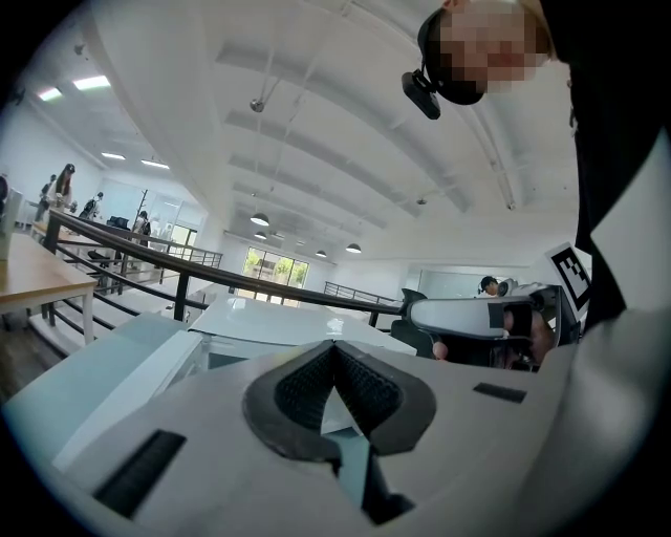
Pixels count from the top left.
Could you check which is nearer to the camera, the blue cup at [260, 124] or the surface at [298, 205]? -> Can't see any blue cup.
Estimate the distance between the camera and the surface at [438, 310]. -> About 0.11 metres.
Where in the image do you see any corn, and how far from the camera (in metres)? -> Not in the image.
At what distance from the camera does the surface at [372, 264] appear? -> About 5.42 metres.
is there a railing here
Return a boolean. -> True
